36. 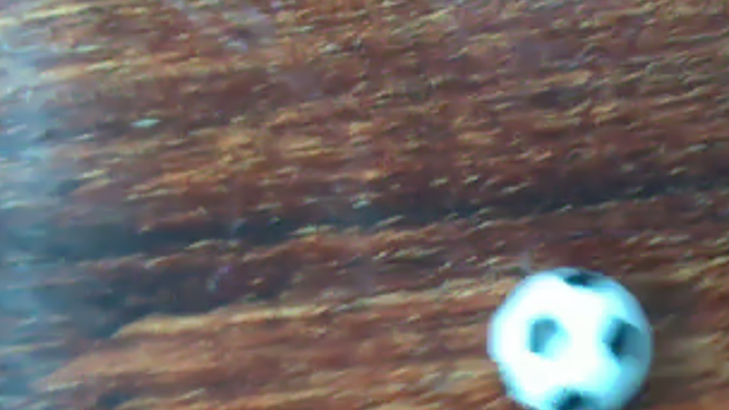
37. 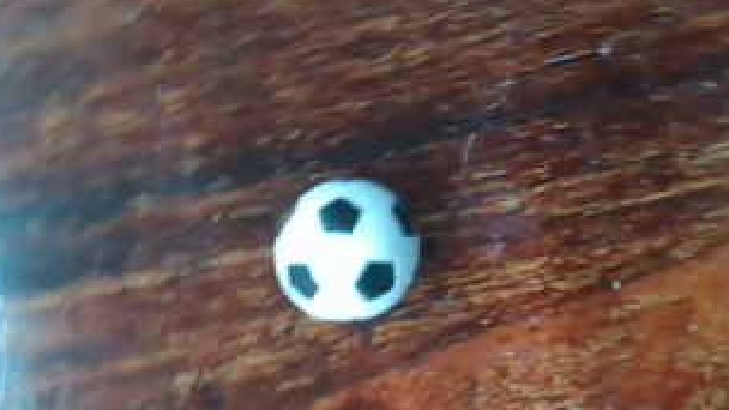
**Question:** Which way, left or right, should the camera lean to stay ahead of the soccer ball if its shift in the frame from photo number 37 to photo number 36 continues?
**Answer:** Right

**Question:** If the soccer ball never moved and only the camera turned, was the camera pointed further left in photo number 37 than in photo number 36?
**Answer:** No

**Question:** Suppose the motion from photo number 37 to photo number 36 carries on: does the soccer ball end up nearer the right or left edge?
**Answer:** Right

